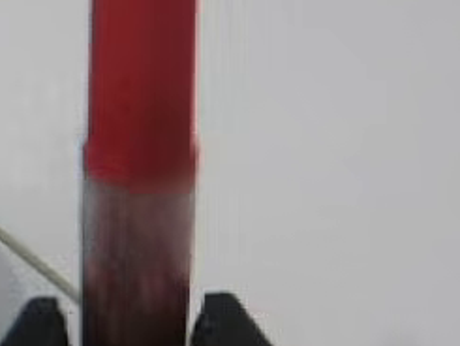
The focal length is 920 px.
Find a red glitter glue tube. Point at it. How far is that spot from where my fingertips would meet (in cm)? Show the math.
Where the fingertips would meet: at (124, 322), depth: about 12.1 cm
Red glitter glue tube: at (139, 153), depth: about 9.7 cm
Ahead = object depth - fingertip depth = 9.7 - 12.1 = -2.4 cm
Right of the fingertips: about 0.2 cm
Down from the fingertips: about -2.3 cm
Total distance = sqrt(ahead^2 + right^2 + down^2) = sqrt((-2.4)^2 + 0.2^2 + (-2.3)^2) = 3.3 cm
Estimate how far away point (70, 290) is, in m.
0.36
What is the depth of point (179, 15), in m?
0.09
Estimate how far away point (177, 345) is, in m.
0.11
